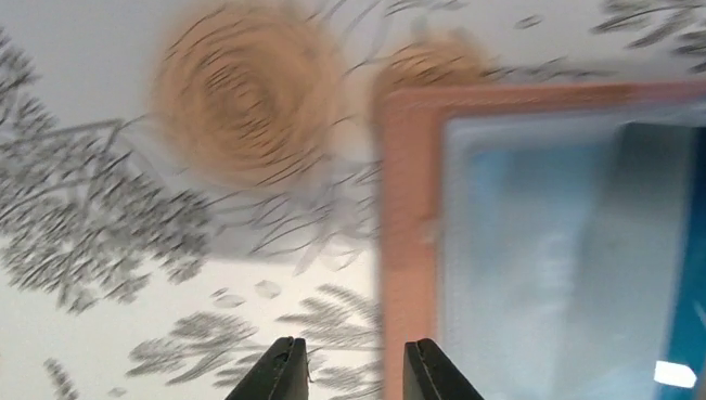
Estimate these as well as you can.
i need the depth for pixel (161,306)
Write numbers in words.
One hundred sixteen millimetres.
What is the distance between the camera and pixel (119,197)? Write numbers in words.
One hundred six millimetres.
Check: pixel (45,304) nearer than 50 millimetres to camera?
No.
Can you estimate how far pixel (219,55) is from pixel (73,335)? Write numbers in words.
Seventy-eight millimetres.
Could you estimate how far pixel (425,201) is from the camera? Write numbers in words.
One hundred sixteen millimetres.
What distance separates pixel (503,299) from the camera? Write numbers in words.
One hundred seventeen millimetres.
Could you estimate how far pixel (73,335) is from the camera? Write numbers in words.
One hundred fifteen millimetres.
